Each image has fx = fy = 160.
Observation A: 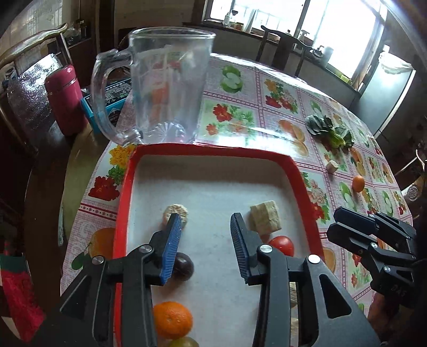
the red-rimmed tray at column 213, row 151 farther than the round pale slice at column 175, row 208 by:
2.0 in
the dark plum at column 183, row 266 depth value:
4.7 in
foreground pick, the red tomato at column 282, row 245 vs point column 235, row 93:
the red tomato at column 282, row 245
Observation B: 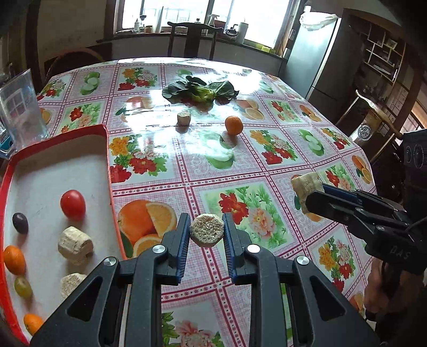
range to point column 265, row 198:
8.4 in
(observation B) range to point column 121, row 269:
2.6 in
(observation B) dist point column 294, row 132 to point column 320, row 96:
50.3 in
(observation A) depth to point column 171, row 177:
7.3 in
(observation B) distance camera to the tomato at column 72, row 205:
5.0 in
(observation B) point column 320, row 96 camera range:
42.9 in
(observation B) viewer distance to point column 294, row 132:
13.4 in
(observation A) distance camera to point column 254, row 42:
39.3 in
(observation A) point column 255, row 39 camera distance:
38.3 in
